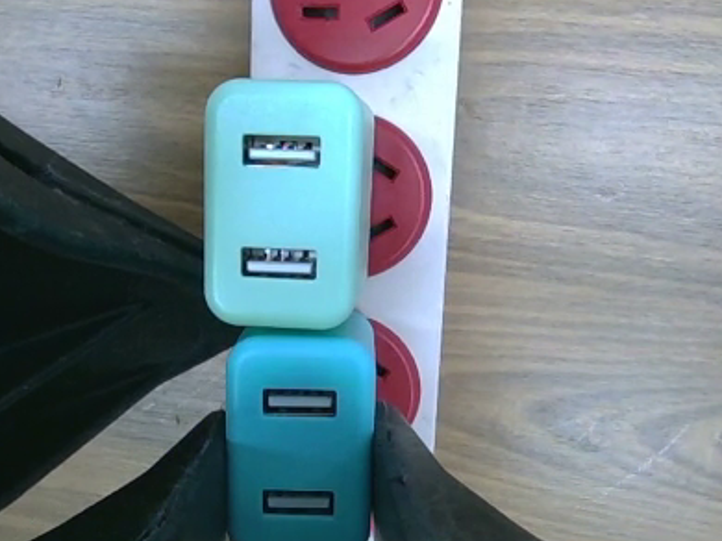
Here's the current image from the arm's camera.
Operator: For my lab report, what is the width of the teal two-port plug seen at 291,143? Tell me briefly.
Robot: About 2.5 cm.
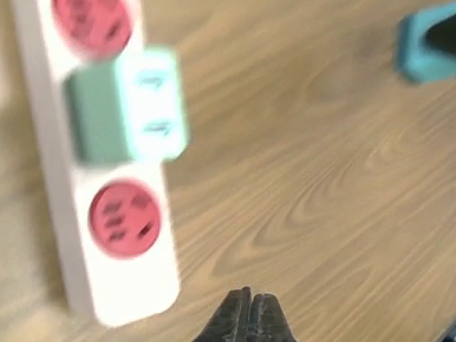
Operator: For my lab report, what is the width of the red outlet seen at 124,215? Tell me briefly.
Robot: About 3.3 cm.
